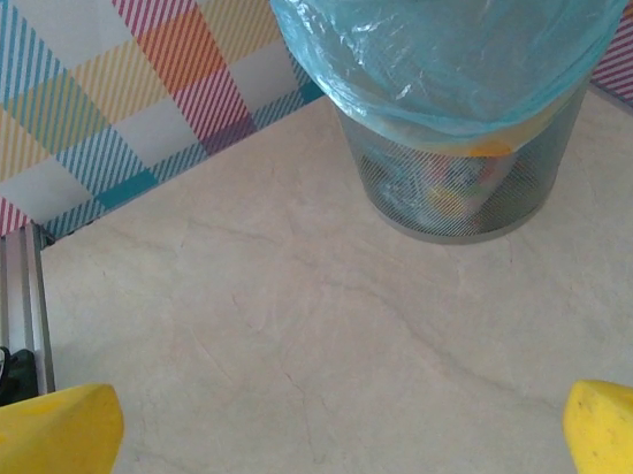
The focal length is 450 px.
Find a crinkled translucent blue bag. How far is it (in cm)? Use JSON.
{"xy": [440, 61], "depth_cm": 26.9}
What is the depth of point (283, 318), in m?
0.465
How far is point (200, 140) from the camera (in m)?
0.686
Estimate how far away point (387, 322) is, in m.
0.436
